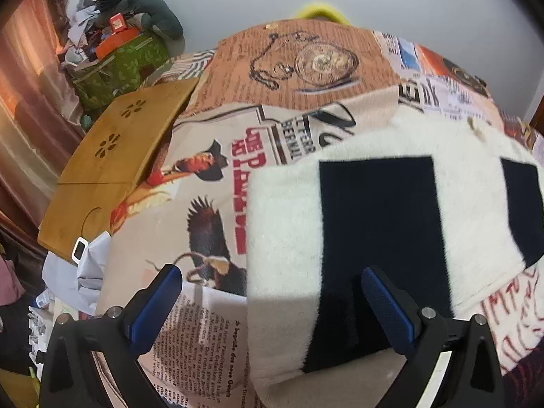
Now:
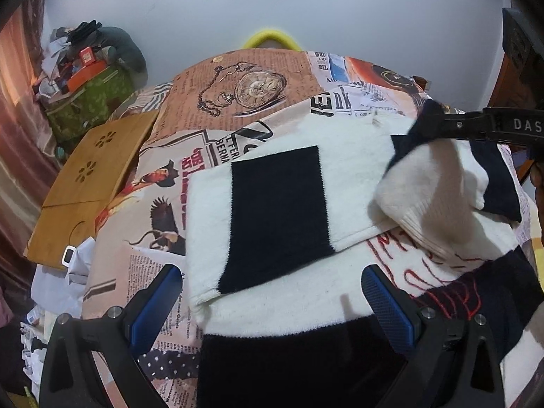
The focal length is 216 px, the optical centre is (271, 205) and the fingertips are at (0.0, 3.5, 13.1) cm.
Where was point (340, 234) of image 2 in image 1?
[462, 295]
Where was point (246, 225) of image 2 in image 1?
[342, 267]
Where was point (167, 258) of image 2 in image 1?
[214, 300]
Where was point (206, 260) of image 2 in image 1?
[284, 321]
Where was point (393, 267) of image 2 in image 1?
[497, 334]
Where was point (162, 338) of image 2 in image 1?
[204, 401]
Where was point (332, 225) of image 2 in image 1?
[453, 279]
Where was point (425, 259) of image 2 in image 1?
[519, 323]
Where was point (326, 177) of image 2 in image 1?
[443, 204]
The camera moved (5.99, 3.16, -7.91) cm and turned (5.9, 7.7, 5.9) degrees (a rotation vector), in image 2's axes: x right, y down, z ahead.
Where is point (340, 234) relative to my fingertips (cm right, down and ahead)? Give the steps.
Match in image 1: (462, 295)
Lens distortion: too large to triangulate
Depth by eye ≈ 18.6 cm
Right of the camera ≈ 6.2 cm
Down from the camera ≈ 2.6 cm
From the fingertips = (right, down, depth) - fingertips = (6.2, 2.6, 18.6) - (0.0, 3.5, 13.1) = (6.2, -0.9, 5.5) cm
Is that point where the fingertips would close? no
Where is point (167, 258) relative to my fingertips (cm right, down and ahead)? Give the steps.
Match in image 1: (214, 300)
Lens distortion: large, but it has little effect on this depth
With the camera's turn undone = (214, 300) rotated by (-5.9, -7.7, -5.9) degrees = (190, 341)
Shift in y = 341 - 258 = 83 px
Pixels from centre = 341 - 205 = 136 px
Depth = (focal length × move down - pixels from centre × move ahead) / shift = (216 × 3.16 - 136 × (-7.91)) / 83 = (682.56 - (-1075.76)) / 83 = 1758.32 / 83 = 21.2 cm
Right of the camera ≈ -11.4 cm
Down from the camera ≈ 5.7 cm
From the fingertips = (right, down, depth) - fingertips = (-11.4, 5.7, 21.2) - (0.0, 3.5, 13.1) = (-11.4, 2.2, 8.1) cm
Is that point where the fingertips would close? no
